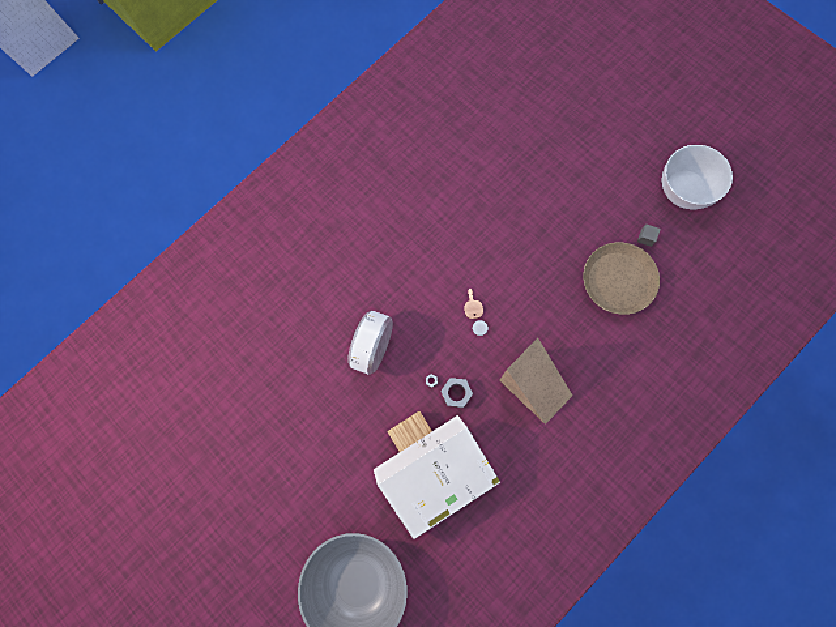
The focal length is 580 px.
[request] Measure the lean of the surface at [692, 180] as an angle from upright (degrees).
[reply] 89
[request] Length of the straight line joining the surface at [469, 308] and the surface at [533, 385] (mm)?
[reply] 156
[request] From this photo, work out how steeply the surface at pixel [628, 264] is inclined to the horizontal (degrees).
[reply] 1
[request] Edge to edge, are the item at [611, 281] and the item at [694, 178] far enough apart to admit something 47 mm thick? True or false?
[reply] true
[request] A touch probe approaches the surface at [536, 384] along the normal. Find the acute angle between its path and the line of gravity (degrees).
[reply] 52
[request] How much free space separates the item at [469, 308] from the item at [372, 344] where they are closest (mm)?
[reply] 109
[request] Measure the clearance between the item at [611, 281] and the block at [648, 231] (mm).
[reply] 15
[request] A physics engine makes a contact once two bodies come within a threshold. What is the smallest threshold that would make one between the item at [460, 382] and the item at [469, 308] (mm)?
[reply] 92
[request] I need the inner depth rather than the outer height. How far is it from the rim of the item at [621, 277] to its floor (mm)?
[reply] 14
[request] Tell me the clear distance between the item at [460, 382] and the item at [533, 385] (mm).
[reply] 44
